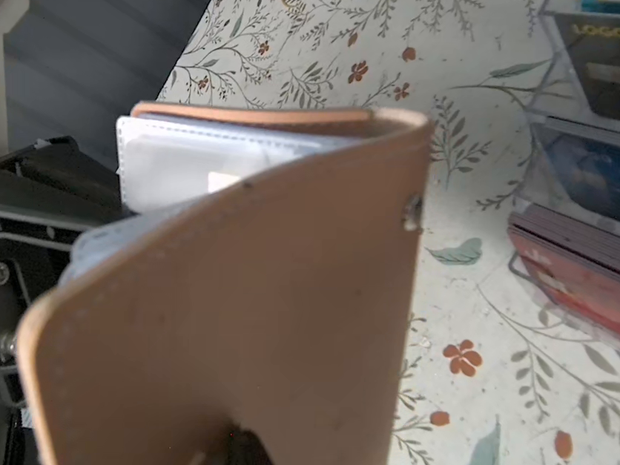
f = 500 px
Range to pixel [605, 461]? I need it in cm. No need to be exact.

Close to 24 cm.

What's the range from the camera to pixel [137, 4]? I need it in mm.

Around 577 mm.

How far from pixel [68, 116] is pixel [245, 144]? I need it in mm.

Best guess: 581 mm.

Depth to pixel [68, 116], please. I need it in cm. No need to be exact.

Roughly 59 cm from the viewpoint.

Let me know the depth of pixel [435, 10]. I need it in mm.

Estimated at 355 mm.

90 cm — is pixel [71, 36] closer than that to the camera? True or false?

true

